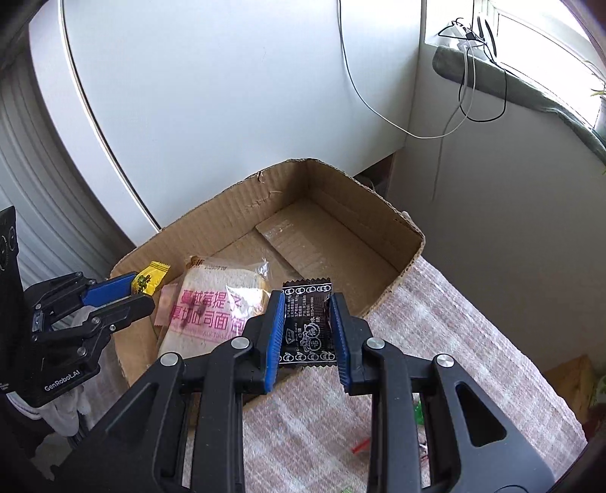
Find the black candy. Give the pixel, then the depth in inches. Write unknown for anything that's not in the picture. 308,322, 4.5 inches
